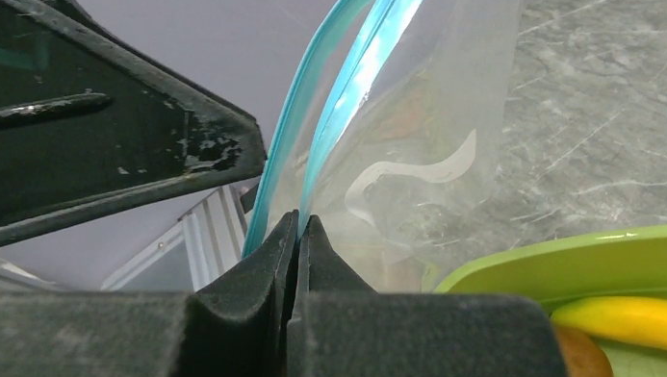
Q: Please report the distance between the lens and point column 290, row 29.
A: 19.0 inches
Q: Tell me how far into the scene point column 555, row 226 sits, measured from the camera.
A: 14.4 inches
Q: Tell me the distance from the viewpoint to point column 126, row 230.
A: 23.1 inches
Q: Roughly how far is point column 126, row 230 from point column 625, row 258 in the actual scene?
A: 22.7 inches
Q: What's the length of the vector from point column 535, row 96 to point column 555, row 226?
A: 5.8 inches
